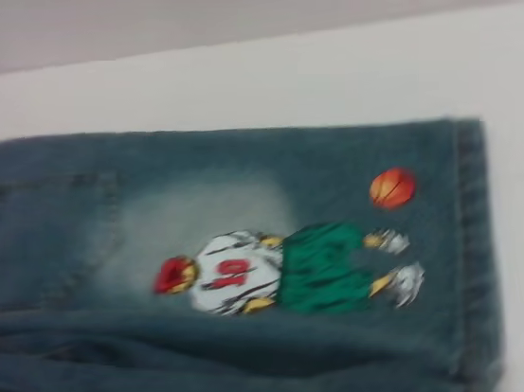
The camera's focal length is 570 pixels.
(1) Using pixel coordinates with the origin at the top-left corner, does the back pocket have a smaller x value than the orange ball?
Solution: Yes.
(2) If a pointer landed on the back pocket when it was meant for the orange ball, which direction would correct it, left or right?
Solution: Right.
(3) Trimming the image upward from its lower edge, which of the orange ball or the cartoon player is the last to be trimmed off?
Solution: The orange ball.
